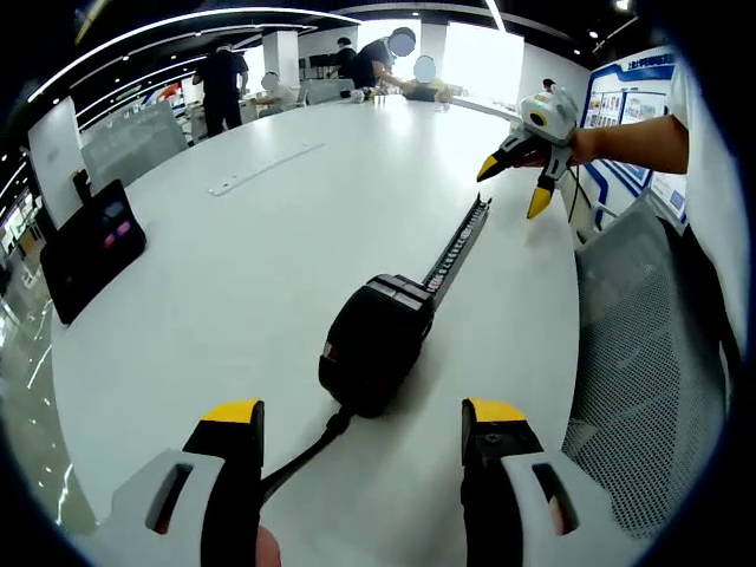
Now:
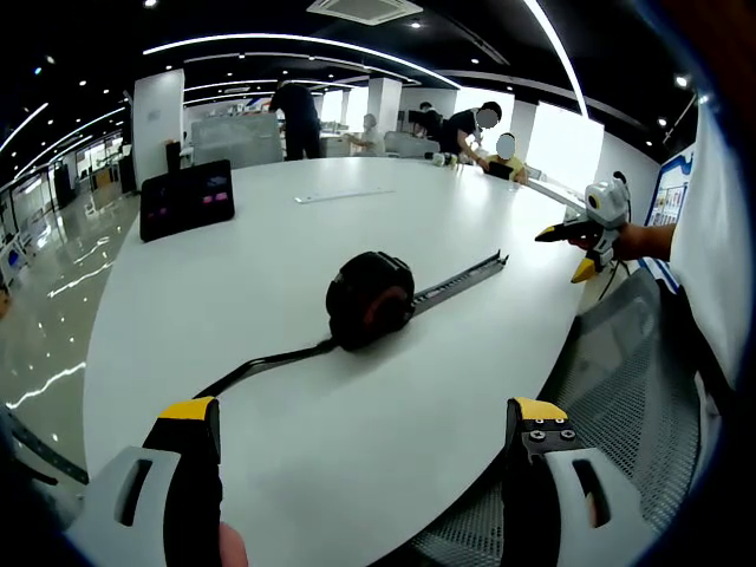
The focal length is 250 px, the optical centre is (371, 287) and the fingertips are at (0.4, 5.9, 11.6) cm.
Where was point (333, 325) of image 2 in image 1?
[339, 398]
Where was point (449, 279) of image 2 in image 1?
[443, 253]
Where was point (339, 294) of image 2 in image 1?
[338, 369]
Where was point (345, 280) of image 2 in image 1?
[340, 353]
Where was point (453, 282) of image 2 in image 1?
[449, 257]
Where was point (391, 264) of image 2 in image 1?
[406, 300]
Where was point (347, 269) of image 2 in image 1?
[340, 332]
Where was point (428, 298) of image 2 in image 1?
[432, 291]
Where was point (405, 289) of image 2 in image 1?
[427, 323]
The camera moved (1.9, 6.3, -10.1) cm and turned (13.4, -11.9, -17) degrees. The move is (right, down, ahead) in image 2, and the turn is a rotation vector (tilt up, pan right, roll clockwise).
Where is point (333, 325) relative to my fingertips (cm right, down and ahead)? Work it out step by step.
Same point in image 1: (339, 398)
Lens distortion: small
With the camera's turn undone = (339, 398) rotated by (-13.4, 11.9, 17) degrees = (346, 465)
Disparity in y = 465 - 325 = 140 px
Pixels from centre = 465 - 287 = 178 px
Depth = (focal length * move down - pixels from centre * move ahead) / disparity = (250 * 6.3 - 178 * (-10.1)) / 140 = (1575 - (-1797.8)) / 140 = 3372.8 / 140 = 24.1 cm
Right of the camera = (x - centre x) * depth / focal length = (333 - 371) * 24.1 / 250 = -3.7 cm
Down from the camera = (y - centre y) * depth / focal length = (325 - 287) * 24.1 / 250 = 3.7 cm
From the fingertips = (right, down, depth) - fingertips = (-3.7, 3.7, 24.1) - (0.4, 5.9, 11.6) = (-4.1, -2.2, 12.5) cm
Between the fingers? no
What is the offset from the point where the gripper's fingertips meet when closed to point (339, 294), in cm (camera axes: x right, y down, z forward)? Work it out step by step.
Same point in image 1: (338, 369)
Lens distortion: small
With the camera's turn undone = (338, 369) rotated by (-13.4, 11.9, 17) degrees = (355, 430)
Disparity in y = 430 - 294 = 136 px
Pixels from centre = 430 - 287 = 143 px
Depth = (focal length * move down - pixels from centre * move ahead) / disparity = (250 * 6.3 - 143 * (-10.1)) / 136 = (1575 - (-1444.3)) / 136 = 3019.3 / 136 = 22.2 cm
Right of the camera = (x - centre x) * depth / focal length = (339 - 371) * 22.2 / 250 = -2.8 cm
Down from the camera = (y - centre y) * depth / focal length = (294 - 287) * 22.2 / 250 = 0.6 cm
From the fingertips = (right, down, depth) - fingertips = (-2.8, 0.6, 22.2) - (0.4, 5.9, 11.6) = (-3.2, -5.3, 10.6) cm
Between the fingers? no
